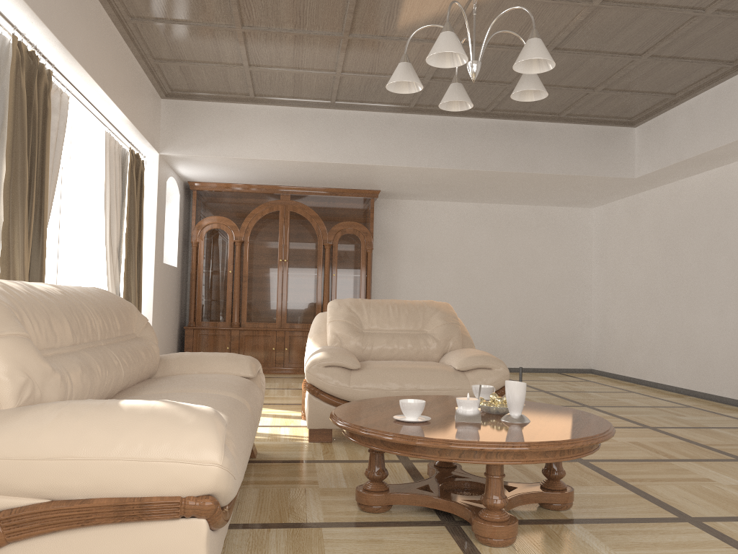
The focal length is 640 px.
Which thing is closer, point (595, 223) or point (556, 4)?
point (556, 4)

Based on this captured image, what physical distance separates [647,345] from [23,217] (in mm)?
6652

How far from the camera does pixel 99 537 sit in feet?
5.07

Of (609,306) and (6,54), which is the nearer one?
(6,54)

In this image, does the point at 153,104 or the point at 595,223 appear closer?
the point at 153,104

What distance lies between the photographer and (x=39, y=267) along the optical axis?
3.65 metres

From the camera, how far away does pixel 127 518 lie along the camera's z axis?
154 centimetres

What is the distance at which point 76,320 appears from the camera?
2.34 metres

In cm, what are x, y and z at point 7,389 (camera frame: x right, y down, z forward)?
(-95, 29, 168)

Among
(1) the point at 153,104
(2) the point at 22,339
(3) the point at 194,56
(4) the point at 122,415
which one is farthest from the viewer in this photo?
(1) the point at 153,104

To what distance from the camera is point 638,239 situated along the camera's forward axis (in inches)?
305

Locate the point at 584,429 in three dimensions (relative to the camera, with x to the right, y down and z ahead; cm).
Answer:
(81, 57, 241)

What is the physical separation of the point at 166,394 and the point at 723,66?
16.8 feet

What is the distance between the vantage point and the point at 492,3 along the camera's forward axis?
4310 mm

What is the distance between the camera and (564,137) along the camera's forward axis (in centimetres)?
684

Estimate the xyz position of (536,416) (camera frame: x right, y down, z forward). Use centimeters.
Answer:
(70, 58, 268)

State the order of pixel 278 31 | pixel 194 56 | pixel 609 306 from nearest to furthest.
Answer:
pixel 278 31 → pixel 194 56 → pixel 609 306

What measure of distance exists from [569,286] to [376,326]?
200 inches

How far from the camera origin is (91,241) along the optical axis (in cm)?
623

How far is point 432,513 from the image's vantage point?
2599mm

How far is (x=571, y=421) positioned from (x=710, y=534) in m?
0.64

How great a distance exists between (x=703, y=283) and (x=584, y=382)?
1.84 meters

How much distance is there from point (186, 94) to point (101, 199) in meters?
1.31
